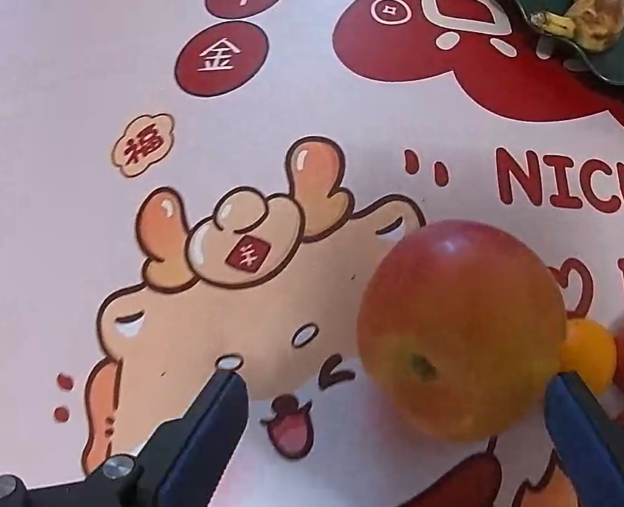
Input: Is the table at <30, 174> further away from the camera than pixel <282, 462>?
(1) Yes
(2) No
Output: 1
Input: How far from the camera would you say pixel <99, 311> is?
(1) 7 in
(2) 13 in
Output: 1
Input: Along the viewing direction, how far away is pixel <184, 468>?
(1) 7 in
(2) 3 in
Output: 2
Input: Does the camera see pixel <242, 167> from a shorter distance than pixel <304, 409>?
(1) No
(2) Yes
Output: 1
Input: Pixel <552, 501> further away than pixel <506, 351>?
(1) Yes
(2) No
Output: 1
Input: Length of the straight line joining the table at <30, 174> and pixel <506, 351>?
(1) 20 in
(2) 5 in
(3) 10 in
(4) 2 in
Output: 3
